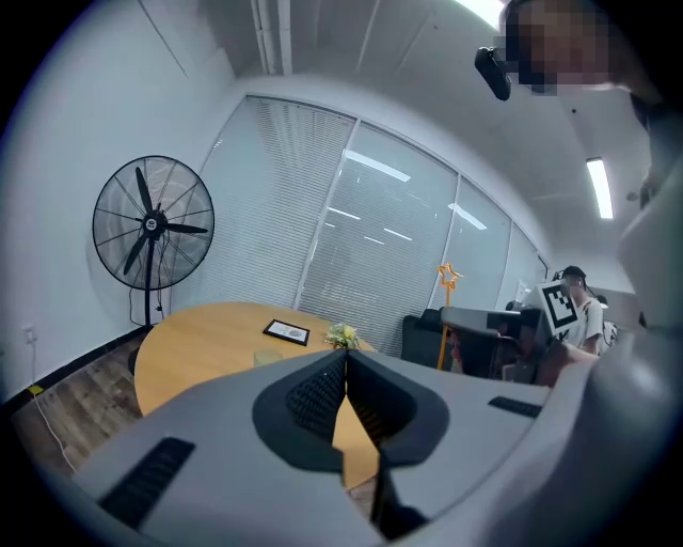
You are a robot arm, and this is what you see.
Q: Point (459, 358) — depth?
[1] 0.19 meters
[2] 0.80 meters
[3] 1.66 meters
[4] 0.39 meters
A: 1
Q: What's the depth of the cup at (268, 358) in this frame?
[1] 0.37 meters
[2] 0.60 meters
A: 1
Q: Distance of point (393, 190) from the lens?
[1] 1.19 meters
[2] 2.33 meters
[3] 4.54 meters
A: 1
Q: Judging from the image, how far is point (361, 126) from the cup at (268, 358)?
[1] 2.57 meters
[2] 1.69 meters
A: 2
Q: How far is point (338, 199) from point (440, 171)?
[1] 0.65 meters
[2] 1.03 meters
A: 2
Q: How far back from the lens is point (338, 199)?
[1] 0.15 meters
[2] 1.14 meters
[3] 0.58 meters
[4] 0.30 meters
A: 2
